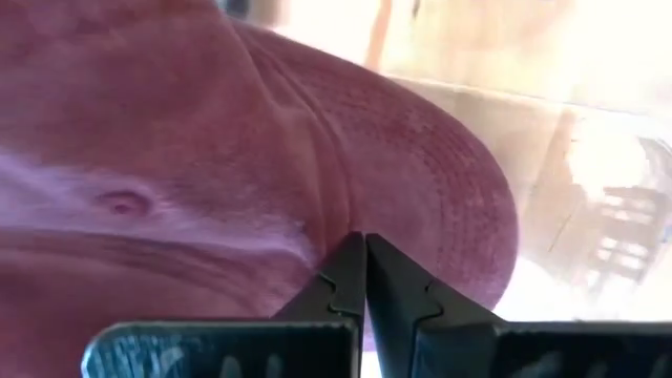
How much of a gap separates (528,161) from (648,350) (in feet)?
0.431

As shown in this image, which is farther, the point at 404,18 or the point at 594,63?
the point at 404,18

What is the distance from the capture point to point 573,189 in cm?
14.5

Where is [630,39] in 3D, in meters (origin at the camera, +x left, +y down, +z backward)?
(-0.114, -0.059, -0.131)

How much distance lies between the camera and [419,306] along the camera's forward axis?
6.3cm

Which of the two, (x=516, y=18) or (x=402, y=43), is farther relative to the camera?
(x=402, y=43)

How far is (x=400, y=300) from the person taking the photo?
6.8 centimetres

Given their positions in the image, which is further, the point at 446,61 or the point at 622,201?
the point at 446,61

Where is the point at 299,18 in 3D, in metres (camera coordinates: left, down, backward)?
(0.023, -0.104, -0.203)

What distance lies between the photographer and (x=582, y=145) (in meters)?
0.142

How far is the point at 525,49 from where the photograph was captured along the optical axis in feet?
0.486

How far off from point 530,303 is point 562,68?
0.348 ft

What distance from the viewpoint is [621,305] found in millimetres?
141

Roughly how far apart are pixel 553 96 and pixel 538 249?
0.224 feet

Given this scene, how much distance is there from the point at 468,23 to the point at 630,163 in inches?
3.57

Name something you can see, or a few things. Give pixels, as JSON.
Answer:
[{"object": "red hat", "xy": [264, 158]}]

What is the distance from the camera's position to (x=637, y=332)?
0.035m

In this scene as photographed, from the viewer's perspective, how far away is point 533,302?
15.7cm
